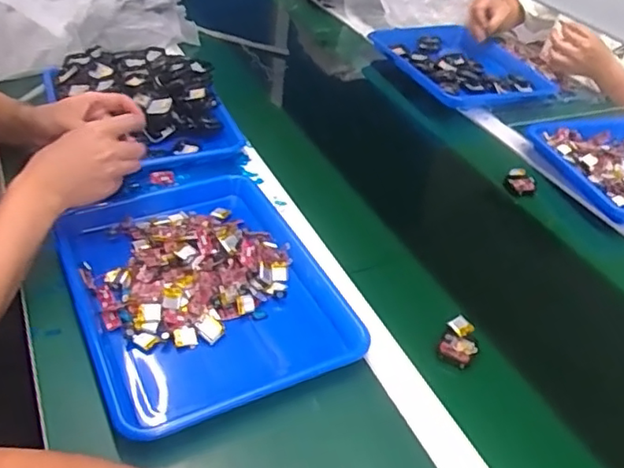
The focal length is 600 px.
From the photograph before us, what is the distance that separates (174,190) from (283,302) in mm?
222

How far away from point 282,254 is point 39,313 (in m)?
0.258

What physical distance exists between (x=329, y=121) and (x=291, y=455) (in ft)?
4.035

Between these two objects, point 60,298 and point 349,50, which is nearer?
point 60,298

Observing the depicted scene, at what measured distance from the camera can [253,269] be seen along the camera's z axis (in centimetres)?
63.8

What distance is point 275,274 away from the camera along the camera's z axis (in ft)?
2.142

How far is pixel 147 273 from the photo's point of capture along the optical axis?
622 millimetres

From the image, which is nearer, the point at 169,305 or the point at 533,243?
the point at 169,305

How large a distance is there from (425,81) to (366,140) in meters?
0.637

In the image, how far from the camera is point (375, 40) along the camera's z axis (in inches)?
46.42

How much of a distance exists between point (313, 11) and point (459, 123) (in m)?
0.560

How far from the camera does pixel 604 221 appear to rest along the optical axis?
80.7 cm

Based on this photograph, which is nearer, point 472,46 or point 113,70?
point 113,70

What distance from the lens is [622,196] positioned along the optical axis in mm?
826

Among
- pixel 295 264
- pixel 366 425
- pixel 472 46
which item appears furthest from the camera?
pixel 472 46

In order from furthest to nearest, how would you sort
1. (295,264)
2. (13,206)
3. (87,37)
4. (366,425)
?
1. (87,37)
2. (295,264)
3. (13,206)
4. (366,425)

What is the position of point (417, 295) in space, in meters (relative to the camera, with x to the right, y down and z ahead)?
(0.115, 0.068, 0.652)

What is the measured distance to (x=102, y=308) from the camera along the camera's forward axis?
611mm

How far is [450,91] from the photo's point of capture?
3.378 feet

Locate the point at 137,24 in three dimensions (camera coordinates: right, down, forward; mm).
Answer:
(-315, -378, 1077)

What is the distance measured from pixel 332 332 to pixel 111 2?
0.738 m

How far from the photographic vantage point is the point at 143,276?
0.620m

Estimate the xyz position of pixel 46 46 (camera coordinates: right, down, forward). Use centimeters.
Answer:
(-42.2, -29.9, 94.9)
